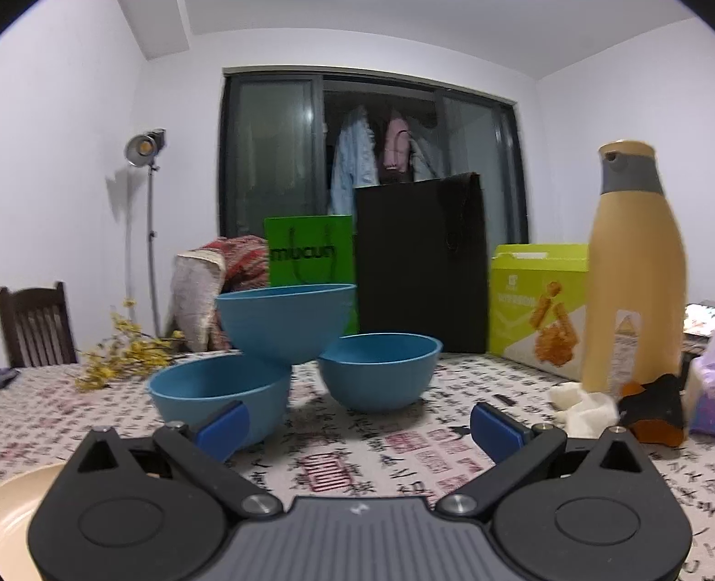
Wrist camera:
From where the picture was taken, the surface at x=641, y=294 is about 27 centimetres away.
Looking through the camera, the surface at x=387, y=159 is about 280 centimetres away.
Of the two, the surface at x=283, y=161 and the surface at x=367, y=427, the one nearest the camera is the surface at x=367, y=427.
